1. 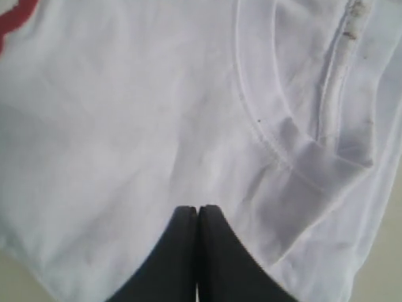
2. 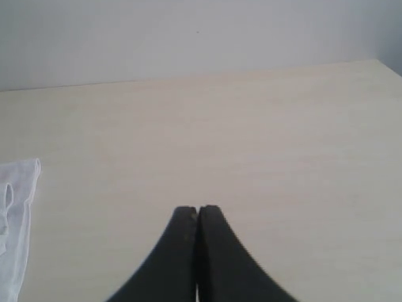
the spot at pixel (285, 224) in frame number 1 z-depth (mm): 211
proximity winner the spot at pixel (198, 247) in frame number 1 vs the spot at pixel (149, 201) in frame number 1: spot at pixel (198, 247) in frame number 1
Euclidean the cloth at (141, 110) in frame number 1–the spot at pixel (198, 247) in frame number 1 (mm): 137
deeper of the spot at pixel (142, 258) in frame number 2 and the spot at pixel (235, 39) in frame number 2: spot at pixel (235, 39) in frame number 2
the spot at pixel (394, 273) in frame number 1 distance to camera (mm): 198
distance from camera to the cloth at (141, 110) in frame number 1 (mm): 224
